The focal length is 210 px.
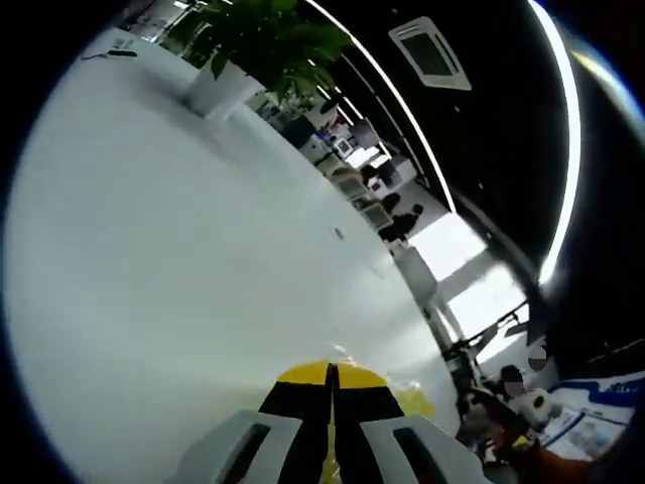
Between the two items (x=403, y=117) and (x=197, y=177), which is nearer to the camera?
(x=197, y=177)

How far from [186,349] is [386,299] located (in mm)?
526

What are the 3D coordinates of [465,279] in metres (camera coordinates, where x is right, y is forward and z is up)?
(3.195, 4.482, -0.412)

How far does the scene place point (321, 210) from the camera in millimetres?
583

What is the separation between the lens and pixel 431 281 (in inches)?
66.03

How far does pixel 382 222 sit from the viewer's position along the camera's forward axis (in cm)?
318.4

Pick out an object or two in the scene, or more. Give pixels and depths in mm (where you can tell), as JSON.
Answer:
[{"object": "potted plant", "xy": [257, 50]}, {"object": "yellow bagged block", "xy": [411, 401], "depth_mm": 236}]

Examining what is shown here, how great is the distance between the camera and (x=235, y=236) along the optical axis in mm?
217

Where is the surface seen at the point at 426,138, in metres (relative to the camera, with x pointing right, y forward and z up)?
(1.920, 3.554, 2.555)

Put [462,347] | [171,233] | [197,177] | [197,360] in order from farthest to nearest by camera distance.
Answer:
[462,347], [197,177], [171,233], [197,360]

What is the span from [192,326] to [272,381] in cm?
7.6

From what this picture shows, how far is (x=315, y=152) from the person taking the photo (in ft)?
9.38

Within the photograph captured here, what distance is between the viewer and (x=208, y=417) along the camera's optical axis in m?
0.09

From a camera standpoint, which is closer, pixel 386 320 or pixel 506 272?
pixel 386 320

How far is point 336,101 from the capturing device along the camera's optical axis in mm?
2120

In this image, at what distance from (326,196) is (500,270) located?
16.978 feet

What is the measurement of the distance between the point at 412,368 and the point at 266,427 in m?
0.46

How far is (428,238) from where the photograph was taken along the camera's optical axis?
5.53 metres
